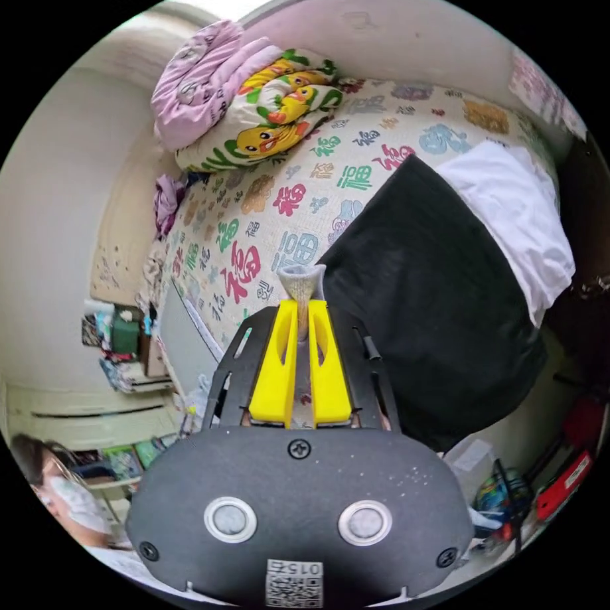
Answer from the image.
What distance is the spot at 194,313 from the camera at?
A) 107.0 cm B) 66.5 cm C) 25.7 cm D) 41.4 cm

A) 107.0 cm

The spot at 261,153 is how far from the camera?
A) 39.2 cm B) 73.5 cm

B) 73.5 cm

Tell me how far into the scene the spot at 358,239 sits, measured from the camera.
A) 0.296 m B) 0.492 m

A) 0.296 m

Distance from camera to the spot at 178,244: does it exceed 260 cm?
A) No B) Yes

A) No

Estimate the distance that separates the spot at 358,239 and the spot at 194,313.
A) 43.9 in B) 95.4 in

A) 43.9 in

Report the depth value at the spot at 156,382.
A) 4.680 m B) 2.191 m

B) 2.191 m

